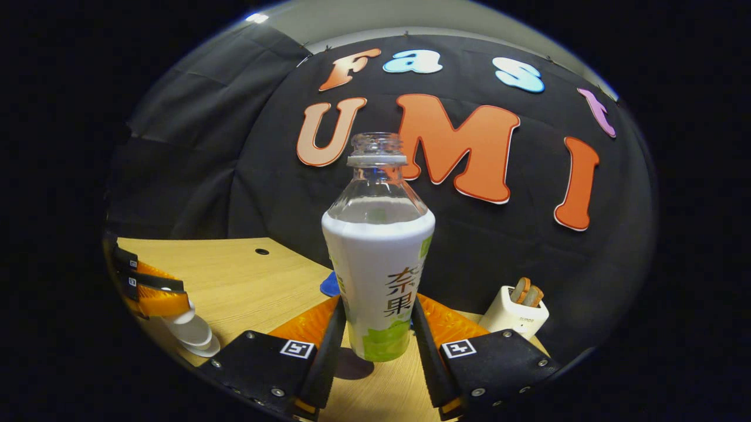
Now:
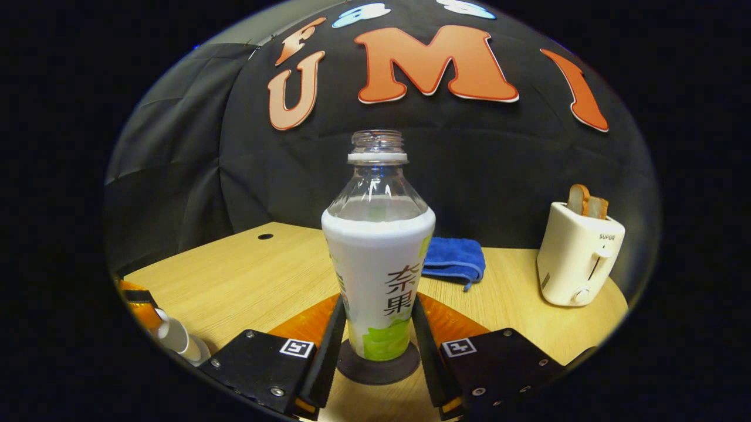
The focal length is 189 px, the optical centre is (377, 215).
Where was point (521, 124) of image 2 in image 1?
[499, 222]
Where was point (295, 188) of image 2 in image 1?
[299, 219]
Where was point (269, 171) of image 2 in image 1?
[281, 195]
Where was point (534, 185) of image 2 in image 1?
[492, 270]
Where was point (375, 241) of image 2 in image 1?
moved
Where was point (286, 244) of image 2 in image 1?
[281, 265]
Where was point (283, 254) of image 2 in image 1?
[278, 274]
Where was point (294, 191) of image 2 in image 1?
[298, 220]
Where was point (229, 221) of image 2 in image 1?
[227, 221]
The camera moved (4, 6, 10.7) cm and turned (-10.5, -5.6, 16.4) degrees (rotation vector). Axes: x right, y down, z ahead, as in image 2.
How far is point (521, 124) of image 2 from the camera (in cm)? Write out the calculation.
Match in image 1: (499, 222)
Lens distortion: too large to triangulate
Estimated depth ≈ 23.5 cm
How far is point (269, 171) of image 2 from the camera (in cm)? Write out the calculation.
Match in image 1: (281, 195)
Lens distortion: too large to triangulate
Estimated depth ≈ 53.1 cm
